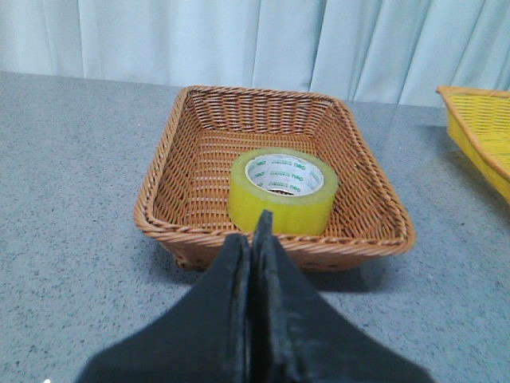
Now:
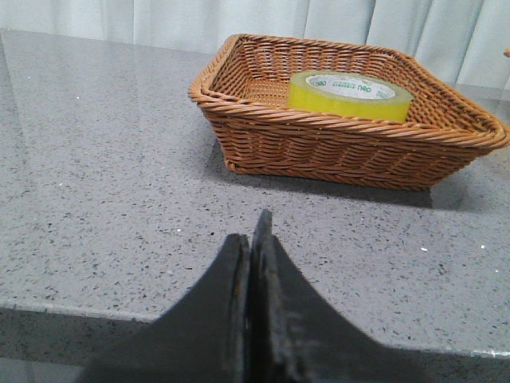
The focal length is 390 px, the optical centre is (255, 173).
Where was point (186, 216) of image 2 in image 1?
hidden
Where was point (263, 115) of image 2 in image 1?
[201, 242]
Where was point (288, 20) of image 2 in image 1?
[237, 52]
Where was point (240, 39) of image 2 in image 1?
[189, 93]
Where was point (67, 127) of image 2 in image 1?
[23, 223]
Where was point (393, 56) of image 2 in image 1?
[333, 104]
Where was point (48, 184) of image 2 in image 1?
[11, 310]
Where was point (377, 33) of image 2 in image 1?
[322, 64]
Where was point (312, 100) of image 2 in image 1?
[249, 199]
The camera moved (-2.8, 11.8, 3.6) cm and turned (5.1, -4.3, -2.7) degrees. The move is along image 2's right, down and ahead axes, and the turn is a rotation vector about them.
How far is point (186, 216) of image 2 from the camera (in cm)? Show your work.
Match in image 1: hidden, so can't triangulate
Depth by eye ≈ 26.0 cm
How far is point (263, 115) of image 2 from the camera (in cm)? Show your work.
Match in image 1: (201, 242)
Lens distortion: small
Without the rotation = (201, 242) rotated by (-5.1, 4.3, 2.7) degrees = (226, 276)
Disparity in y = 276 - 115 = 161 px
Pixels from centre = 276 - 173 = 103 px
Depth = (focal length × move down - pixels from centre × move ahead) / disparity = (390 × 11.8 - 103 × 3.6) / 161 = (4602 - 370.8) / 161 = 4231.2 / 161 = 26.3 cm
